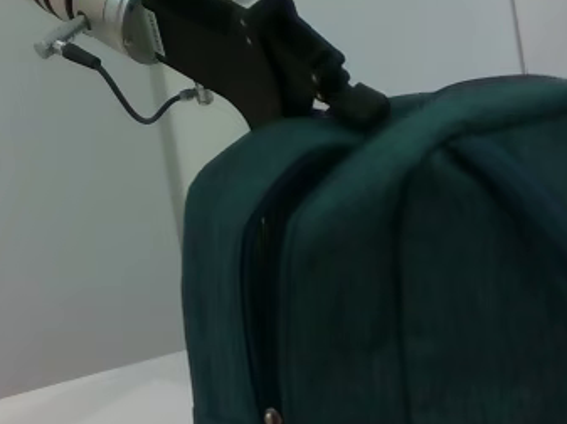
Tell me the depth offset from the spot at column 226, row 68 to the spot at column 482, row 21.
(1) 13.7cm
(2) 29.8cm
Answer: (2)
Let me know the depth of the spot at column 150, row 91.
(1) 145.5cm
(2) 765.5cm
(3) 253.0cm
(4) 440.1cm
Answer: (1)
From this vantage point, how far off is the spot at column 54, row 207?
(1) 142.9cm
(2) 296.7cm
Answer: (1)
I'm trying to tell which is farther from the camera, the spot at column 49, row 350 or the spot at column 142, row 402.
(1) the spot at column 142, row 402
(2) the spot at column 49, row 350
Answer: (2)
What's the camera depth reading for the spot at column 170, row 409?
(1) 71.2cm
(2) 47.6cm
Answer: (1)
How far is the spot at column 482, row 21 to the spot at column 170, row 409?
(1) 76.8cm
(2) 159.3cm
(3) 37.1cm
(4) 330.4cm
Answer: (3)
